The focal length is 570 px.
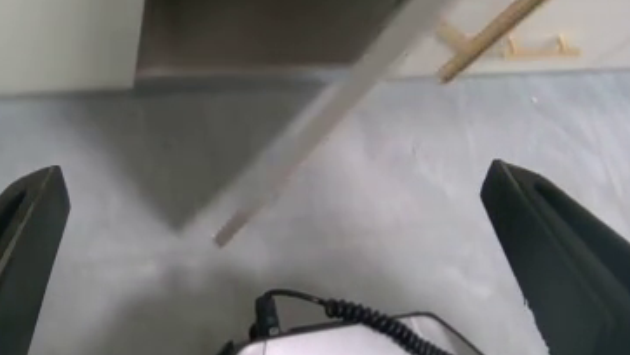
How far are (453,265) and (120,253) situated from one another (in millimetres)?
559

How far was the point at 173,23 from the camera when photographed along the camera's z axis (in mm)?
815

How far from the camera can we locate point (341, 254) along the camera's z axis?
94.4 cm

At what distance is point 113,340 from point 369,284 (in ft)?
1.36

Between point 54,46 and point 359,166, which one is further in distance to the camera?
point 359,166

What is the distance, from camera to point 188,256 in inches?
33.41

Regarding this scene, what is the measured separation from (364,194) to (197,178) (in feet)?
0.95

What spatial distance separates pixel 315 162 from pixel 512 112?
0.43m

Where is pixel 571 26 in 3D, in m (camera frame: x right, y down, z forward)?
(0.379, -0.225, 0.931)

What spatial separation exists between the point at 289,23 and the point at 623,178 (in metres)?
0.76

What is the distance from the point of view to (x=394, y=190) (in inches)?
40.18

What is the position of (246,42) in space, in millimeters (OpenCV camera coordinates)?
(-105, -199, 847)

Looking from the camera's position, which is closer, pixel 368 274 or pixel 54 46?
pixel 54 46

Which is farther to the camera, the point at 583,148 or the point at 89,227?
the point at 583,148

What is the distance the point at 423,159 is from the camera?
1.06m

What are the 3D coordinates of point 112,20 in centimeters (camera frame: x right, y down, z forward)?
(-23.0, -17.8, 62.6)

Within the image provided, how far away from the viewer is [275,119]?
977mm

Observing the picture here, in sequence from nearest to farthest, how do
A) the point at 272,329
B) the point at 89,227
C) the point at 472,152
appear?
the point at 272,329 < the point at 89,227 < the point at 472,152

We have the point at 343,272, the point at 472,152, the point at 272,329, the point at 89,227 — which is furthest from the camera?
the point at 472,152

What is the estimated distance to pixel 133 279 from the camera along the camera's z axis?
0.81 metres

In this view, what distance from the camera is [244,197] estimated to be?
91.4 cm

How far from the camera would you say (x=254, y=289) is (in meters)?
0.87

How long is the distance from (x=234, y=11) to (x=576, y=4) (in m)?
0.48
